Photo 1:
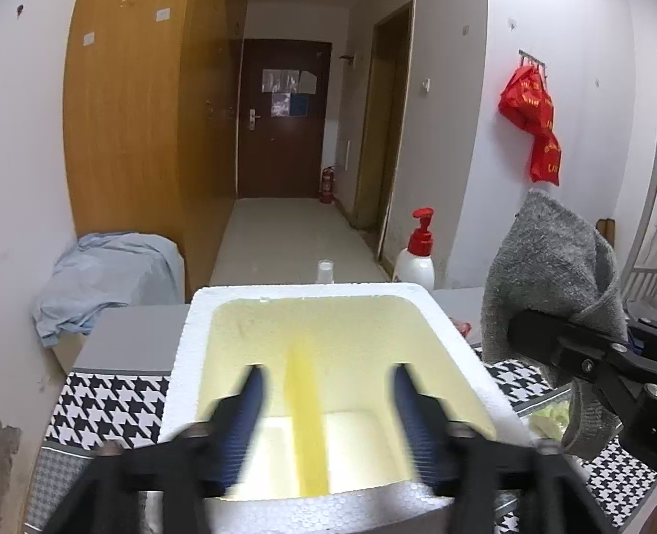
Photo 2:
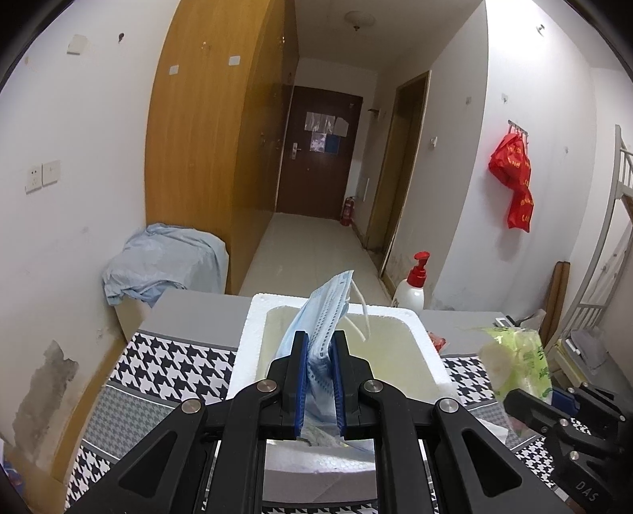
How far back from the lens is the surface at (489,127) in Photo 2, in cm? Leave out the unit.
100.4

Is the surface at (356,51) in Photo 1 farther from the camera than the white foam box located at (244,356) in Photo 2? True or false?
true

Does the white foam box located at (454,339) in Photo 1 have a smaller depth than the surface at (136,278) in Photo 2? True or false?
true

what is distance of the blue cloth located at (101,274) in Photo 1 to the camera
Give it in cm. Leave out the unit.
92.8

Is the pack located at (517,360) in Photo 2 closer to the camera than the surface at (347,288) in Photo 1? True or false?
true

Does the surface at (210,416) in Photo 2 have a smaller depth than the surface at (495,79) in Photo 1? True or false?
true

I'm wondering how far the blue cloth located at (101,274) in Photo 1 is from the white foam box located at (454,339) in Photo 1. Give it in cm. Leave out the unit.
119.9

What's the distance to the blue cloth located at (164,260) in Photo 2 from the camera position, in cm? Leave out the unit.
101.6

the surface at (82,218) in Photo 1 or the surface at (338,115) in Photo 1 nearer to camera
surface at (82,218) in Photo 1

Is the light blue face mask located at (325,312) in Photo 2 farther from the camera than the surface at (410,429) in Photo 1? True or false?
true

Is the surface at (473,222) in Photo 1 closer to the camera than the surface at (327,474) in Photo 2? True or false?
false

